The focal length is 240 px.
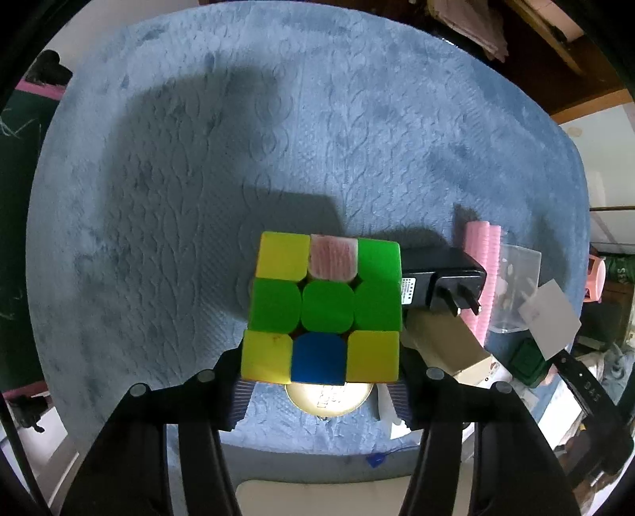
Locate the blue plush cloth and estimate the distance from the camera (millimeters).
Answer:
(277,139), 124 millimeters

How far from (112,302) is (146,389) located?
0.10 metres

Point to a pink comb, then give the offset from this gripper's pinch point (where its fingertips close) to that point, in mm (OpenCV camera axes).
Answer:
(493, 258), offset (110, -40, -6)

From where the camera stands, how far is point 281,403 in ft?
0.46

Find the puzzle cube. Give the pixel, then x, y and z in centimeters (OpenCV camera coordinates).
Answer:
(324,307), at (0.2, 1.4, 8.1)

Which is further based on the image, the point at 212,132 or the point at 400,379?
the point at 212,132

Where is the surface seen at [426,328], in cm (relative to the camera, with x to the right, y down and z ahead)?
(5.3, 3.1, 11.0)

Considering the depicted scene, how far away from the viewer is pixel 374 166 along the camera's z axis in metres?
0.13

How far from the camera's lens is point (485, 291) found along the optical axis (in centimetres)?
12.6

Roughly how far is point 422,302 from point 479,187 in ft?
0.33

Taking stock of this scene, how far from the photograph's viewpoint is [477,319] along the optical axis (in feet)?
0.41

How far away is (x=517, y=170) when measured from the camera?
14.2 cm

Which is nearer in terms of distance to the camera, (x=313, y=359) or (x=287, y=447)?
(x=313, y=359)

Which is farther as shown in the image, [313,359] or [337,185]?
[337,185]

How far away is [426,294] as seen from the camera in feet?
0.37

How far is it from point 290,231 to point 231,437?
151 mm

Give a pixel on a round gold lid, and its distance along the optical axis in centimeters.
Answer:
[329,399], 12.7 centimeters

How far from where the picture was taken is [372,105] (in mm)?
127

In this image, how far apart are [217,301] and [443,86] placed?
8.55 inches

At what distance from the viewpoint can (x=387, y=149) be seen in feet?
0.43

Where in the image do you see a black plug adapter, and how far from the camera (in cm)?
[438, 284], 10.7 cm

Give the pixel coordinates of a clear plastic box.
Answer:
(516, 286)

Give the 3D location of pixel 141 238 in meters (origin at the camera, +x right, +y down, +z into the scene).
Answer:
(-0.108, -0.017, 0.120)
